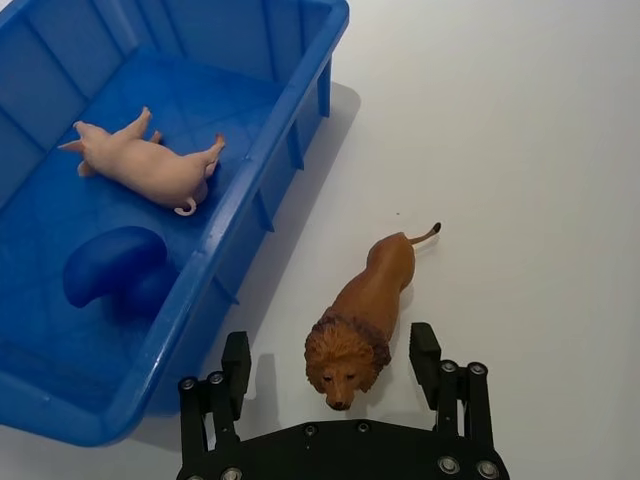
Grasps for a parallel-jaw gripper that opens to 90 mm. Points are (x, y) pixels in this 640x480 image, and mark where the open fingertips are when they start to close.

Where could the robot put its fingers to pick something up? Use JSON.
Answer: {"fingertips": [[119, 212], [181, 122]]}

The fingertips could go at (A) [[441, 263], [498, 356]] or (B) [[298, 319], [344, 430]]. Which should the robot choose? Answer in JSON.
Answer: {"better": "B", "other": "misses"}

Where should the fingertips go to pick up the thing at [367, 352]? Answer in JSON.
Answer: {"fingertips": [[289, 315], [420, 362]]}

